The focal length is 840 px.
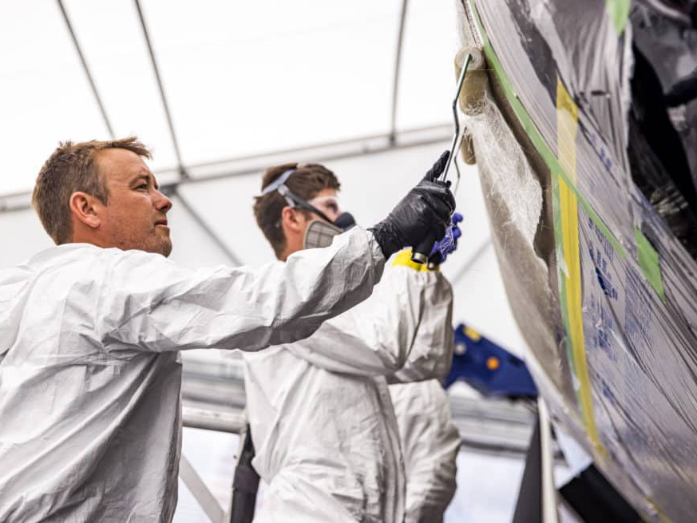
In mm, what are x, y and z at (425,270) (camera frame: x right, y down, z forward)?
(205, 23, 2256)

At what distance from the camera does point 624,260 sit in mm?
1227

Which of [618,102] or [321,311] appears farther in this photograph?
[321,311]

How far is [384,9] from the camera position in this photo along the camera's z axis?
5.55 metres

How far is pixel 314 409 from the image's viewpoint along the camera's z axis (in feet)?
6.79

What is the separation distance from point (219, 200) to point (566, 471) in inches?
140

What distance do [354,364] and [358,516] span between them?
35 cm

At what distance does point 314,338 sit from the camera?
6.63 ft

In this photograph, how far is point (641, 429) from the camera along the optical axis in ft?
6.97

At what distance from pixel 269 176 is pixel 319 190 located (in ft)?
0.71

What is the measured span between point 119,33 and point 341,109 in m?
1.74

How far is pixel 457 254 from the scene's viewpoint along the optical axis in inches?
264

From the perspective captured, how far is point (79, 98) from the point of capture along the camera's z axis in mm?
5715

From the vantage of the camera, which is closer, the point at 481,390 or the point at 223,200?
the point at 481,390

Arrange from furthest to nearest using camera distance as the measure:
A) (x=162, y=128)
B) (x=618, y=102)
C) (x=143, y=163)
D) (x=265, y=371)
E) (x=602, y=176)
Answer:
(x=162, y=128)
(x=265, y=371)
(x=143, y=163)
(x=602, y=176)
(x=618, y=102)

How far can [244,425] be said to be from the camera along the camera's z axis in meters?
2.38

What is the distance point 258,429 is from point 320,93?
427 cm

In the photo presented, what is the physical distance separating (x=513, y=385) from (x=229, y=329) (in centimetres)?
333

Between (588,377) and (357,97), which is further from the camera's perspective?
(357,97)

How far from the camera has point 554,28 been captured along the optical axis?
942mm

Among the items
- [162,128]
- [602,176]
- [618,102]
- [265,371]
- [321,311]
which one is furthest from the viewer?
[162,128]

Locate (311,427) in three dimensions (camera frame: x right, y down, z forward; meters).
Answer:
(-0.09, 0.40, 2.05)

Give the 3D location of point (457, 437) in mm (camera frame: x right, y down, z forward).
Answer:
(422, 681, 3255)
